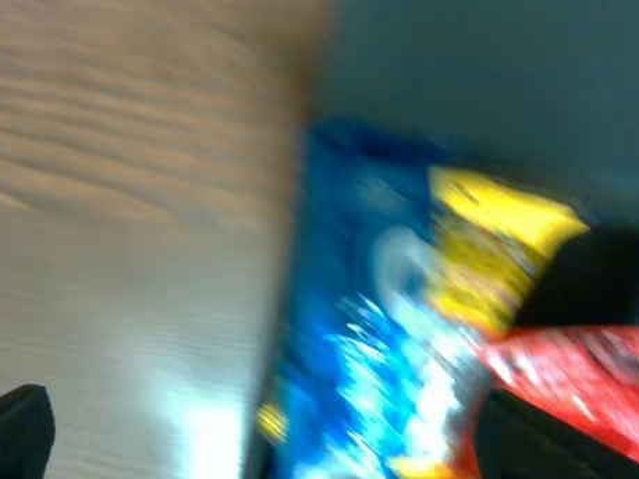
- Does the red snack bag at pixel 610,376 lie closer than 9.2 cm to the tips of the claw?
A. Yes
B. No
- B.
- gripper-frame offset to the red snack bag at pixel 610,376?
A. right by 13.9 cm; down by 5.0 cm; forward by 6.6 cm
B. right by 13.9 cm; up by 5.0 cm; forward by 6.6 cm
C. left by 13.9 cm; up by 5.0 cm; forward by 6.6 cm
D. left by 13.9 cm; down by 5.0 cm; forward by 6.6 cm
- A.
